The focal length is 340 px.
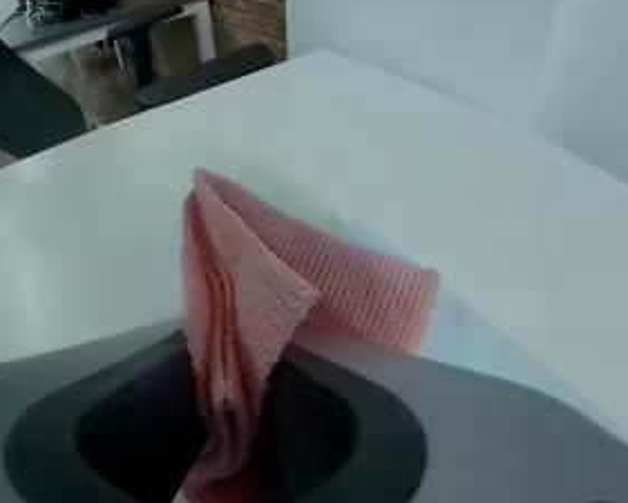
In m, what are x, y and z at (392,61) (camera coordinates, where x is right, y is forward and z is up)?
(0.110, 0.391, 0.236)

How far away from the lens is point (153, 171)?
26.6 centimetres

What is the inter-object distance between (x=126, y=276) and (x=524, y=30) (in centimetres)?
39.3

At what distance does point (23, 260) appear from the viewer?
198mm

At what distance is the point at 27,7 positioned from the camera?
67.0 cm

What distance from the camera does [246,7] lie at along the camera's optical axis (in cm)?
81.5

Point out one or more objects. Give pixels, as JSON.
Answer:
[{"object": "pink cloth", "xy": [253, 314]}]

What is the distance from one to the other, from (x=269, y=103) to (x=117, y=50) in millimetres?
2839

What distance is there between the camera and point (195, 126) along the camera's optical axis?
12.28 inches

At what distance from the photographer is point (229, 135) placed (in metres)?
0.303

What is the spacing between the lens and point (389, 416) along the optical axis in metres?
0.072

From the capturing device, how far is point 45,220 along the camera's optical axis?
0.729ft

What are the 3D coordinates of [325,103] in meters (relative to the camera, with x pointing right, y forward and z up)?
(0.016, 0.346, 0.158)

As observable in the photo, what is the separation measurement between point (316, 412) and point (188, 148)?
0.268m

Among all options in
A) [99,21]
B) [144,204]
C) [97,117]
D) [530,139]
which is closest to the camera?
[144,204]

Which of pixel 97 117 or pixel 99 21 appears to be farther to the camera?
pixel 97 117

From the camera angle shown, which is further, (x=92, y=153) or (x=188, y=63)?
(x=188, y=63)

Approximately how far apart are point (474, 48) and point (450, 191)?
0.569 feet
